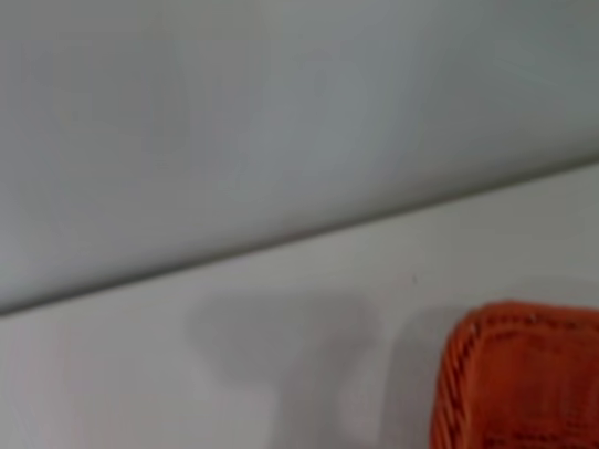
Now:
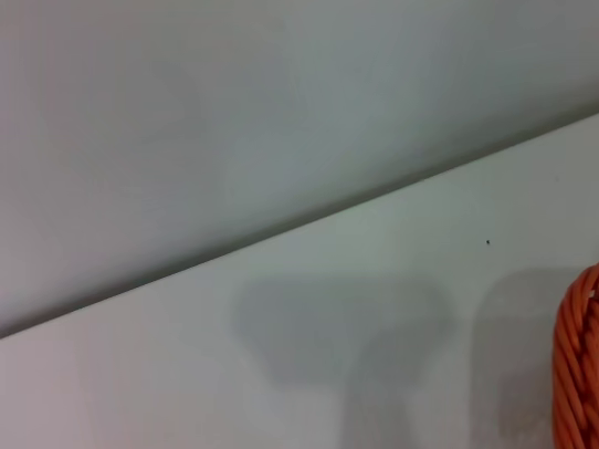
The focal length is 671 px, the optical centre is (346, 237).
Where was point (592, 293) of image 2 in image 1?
[473, 328]
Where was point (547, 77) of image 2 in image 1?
[477, 151]
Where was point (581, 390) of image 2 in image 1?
[454, 400]
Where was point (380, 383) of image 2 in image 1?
[312, 384]
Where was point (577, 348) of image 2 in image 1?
[456, 369]
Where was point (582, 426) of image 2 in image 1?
[451, 426]
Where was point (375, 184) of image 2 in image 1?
[329, 220]
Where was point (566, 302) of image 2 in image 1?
[452, 333]
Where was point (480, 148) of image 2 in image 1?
[420, 200]
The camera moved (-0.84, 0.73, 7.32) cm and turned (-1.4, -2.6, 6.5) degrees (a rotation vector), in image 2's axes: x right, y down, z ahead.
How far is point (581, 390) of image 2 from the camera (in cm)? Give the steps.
Match in image 1: (454, 400)
Lens distortion: small
Corrected for the turn = (454, 400) rotated by (1.4, 2.6, -6.5) degrees = (502, 369)
Disparity in x = 502 - 581 = -79 px
Pixels from centre = 502 - 346 = 156 px
Depth = (focal length * move right - pixels from centre * move ahead) / disparity = (671 * (-0.84) - 156 * 7.32) / (-79) = (-563.64 - 1141.92) / (-79) = -1705.56 / (-79) = 21.6 cm
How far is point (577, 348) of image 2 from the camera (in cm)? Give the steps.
Match in image 1: (456, 369)
Lens distortion: small
Corrected for the turn = (456, 369) rotated by (1.4, 2.6, -6.5) degrees = (500, 338)
Disparity in x = 500 - 577 = -77 px
Pixels from centre = 500 - 346 = 154 px
Depth = (focal length * move right - pixels from centre * move ahead) / disparity = (671 * (-0.84) - 154 * 7.32) / (-77) = (-563.64 - 1127.28) / (-77) = -1690.92 / (-77) = 22.0 cm
